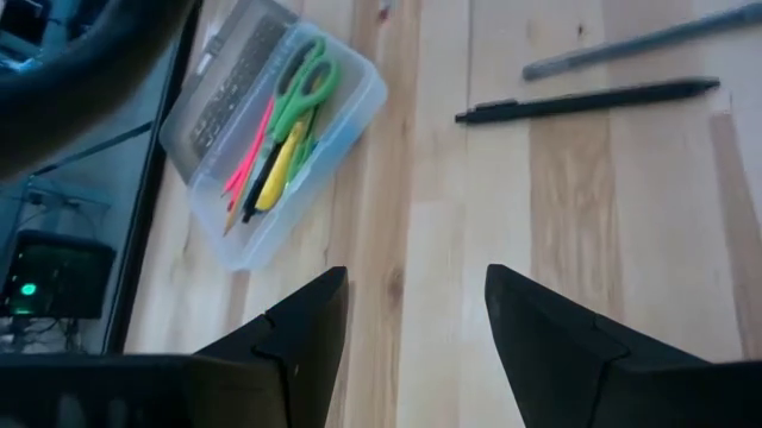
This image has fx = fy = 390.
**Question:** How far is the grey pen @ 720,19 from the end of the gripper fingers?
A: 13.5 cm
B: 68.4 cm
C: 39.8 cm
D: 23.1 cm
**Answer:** D: 23.1 cm

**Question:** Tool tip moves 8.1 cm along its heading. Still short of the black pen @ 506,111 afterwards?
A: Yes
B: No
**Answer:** A: Yes

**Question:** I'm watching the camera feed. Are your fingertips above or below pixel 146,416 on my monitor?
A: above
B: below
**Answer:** A: above

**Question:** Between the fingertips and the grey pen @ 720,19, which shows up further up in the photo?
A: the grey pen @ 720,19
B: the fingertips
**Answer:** A: the grey pen @ 720,19

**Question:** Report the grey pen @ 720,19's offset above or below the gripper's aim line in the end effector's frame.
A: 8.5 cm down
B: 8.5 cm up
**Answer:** B: 8.5 cm up

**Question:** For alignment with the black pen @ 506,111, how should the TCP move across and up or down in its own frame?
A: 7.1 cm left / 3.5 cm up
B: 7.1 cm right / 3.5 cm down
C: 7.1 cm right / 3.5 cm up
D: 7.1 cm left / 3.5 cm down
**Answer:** C: 7.1 cm right / 3.5 cm up

